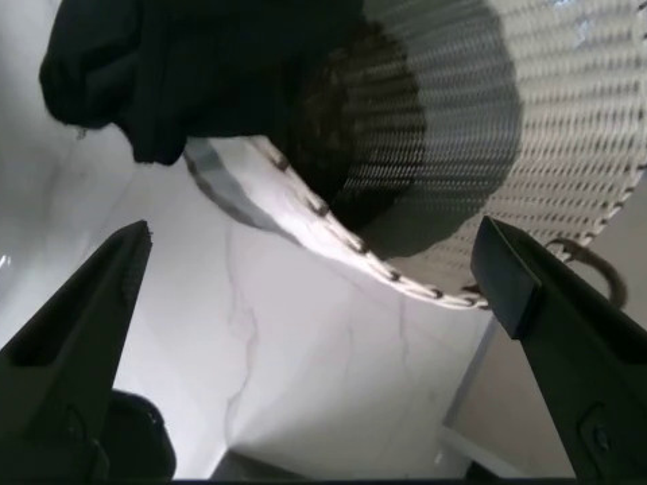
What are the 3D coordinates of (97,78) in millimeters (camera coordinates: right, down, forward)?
(-166, -121, 304)

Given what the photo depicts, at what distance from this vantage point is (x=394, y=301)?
3.235ft

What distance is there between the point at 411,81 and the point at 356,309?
0.464m

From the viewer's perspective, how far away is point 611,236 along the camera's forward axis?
3.641 feet

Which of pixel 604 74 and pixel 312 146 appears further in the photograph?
pixel 312 146

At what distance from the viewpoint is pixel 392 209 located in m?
0.697

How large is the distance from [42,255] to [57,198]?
8.6cm

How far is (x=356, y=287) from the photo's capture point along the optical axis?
0.922m

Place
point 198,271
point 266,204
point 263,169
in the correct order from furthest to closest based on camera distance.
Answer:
1. point 198,271
2. point 266,204
3. point 263,169

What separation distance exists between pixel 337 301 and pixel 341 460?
1.327ft

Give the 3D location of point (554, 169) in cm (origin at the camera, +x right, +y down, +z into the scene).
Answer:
(29.9, -9.6, 59.7)

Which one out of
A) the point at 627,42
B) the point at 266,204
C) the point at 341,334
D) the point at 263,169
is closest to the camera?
the point at 263,169

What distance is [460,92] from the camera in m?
0.664

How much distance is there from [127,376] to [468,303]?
1.915 feet

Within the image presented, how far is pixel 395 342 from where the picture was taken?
102.3 cm

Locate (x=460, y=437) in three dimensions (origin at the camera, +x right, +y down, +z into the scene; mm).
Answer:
(348, 501, 1154)

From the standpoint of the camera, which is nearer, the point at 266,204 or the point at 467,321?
the point at 266,204

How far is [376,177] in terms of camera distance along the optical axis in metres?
0.776

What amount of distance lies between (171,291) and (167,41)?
547 millimetres

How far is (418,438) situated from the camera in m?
1.151

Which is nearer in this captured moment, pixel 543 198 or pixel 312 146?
pixel 543 198

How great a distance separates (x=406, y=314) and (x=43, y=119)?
806mm

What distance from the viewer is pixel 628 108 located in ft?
1.796
